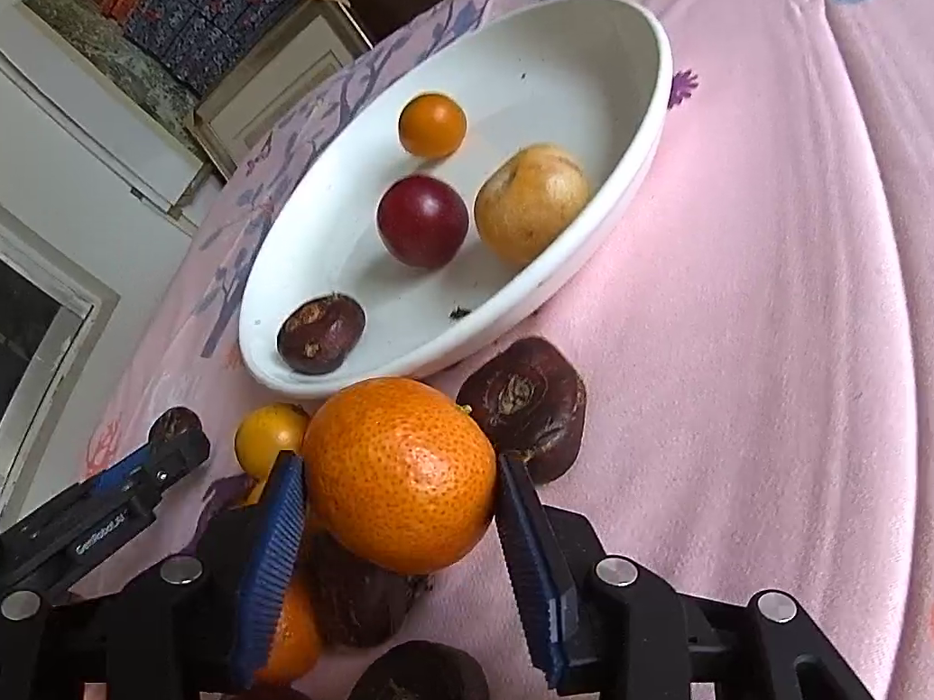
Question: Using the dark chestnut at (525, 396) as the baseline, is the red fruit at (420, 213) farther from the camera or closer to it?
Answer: farther

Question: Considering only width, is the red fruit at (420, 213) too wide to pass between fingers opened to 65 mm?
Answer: no

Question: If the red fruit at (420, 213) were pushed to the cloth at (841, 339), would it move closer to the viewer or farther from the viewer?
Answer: closer

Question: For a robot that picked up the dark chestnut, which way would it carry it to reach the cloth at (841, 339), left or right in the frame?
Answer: right

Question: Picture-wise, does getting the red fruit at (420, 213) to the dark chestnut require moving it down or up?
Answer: down

